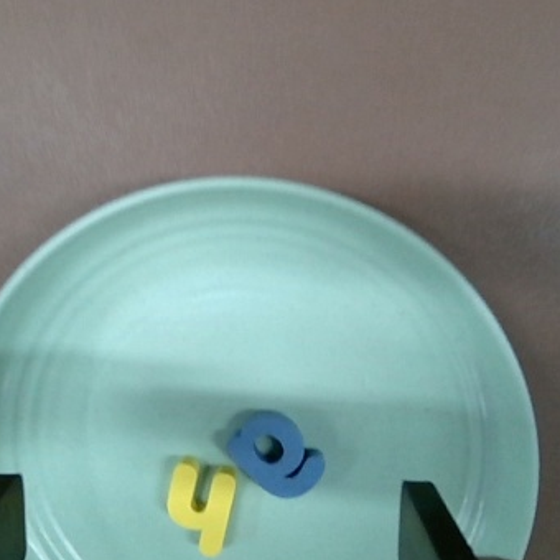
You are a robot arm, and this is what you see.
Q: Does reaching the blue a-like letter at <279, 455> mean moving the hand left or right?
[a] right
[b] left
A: a
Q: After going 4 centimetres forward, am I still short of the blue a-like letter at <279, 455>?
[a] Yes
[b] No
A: a
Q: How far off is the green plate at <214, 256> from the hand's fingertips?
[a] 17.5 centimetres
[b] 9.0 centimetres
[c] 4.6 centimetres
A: b
